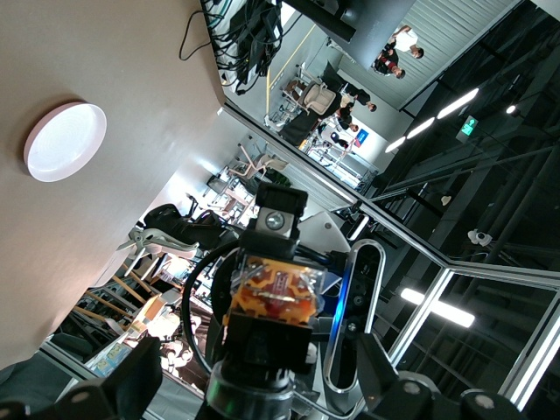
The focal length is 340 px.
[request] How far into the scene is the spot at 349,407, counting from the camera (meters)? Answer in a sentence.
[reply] The camera is separated from the spot at 349,407 by 0.347 m.
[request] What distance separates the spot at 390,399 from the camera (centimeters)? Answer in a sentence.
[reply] From where the picture was taken, the spot at 390,399 is about 10.0 cm away.
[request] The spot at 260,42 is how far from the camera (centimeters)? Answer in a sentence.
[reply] In camera coordinates, the spot at 260,42 has a depth of 115.9 cm.
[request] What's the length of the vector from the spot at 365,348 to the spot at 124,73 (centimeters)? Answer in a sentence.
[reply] The spot at 365,348 and the spot at 124,73 are 79.0 cm apart.
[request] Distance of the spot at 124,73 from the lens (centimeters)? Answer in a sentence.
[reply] The distance from the camera to the spot at 124,73 is 73.1 cm.
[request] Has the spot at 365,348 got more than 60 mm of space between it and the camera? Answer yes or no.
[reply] yes
